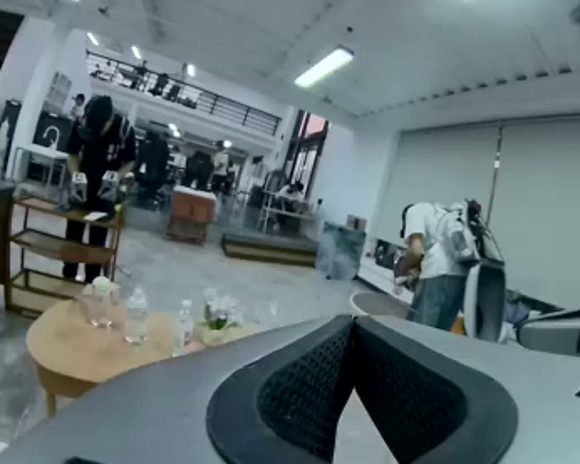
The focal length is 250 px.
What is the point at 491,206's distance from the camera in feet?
7.41

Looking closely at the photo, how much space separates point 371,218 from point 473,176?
1.67 metres

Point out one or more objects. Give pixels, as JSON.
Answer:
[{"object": "table", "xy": [81, 352]}]

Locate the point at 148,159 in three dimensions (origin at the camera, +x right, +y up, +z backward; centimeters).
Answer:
(-233.2, 109.2, -391.7)

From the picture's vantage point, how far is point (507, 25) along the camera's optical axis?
1.13 metres

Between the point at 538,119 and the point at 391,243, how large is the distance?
2.54 m

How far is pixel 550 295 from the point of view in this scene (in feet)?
5.43

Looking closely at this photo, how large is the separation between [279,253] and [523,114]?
3.82 meters

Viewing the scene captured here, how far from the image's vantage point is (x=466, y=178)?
2541 mm

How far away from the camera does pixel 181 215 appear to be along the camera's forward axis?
3.62 m

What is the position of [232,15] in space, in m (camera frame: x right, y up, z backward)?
(-0.769, 2.354, -2.276)

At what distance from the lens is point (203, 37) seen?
287.1 centimetres

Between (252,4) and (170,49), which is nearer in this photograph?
(252,4)

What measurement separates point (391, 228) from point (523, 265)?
1905 millimetres

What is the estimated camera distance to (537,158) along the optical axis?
178.0 cm

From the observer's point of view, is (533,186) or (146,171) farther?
(146,171)

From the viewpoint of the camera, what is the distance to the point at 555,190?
5.342ft

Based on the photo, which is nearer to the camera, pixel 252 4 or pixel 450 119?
pixel 252 4
